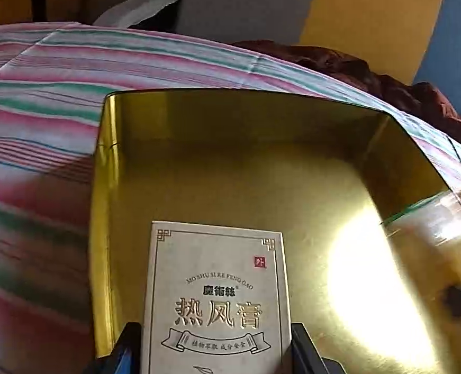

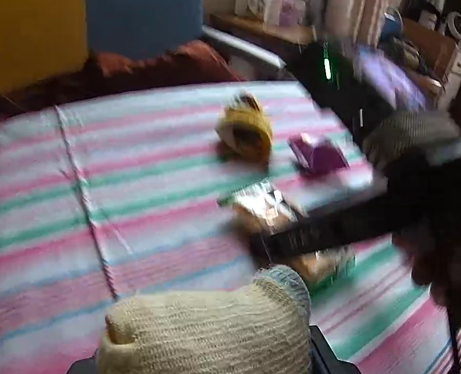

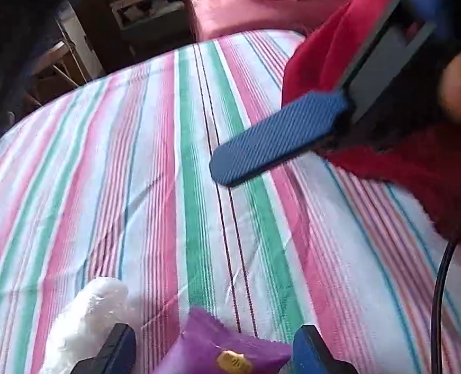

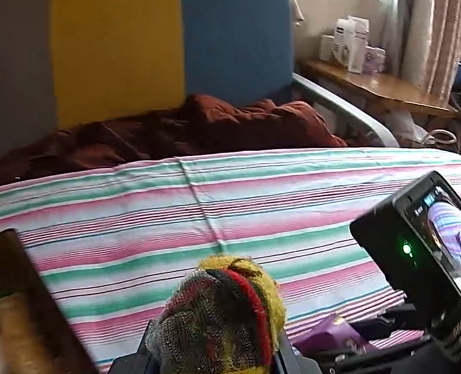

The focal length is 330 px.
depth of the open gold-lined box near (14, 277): 0.260 m
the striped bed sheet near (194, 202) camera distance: 0.390 m
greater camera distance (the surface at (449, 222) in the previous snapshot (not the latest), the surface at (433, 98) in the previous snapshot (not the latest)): the surface at (449, 222) in the previous snapshot (not the latest)
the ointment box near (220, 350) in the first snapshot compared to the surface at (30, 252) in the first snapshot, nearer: the ointment box near (220, 350) in the first snapshot
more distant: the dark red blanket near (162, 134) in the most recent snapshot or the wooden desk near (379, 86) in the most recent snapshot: the wooden desk
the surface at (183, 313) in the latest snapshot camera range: 0.086 m
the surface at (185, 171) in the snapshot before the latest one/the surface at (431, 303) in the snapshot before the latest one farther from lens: the surface at (185, 171) in the snapshot before the latest one
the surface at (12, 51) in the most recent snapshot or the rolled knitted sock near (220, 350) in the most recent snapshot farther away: the surface at (12, 51) in the most recent snapshot
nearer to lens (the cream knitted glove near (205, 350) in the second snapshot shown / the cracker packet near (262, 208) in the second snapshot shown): the cream knitted glove
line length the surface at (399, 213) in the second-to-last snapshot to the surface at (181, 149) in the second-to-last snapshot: 0.181 m
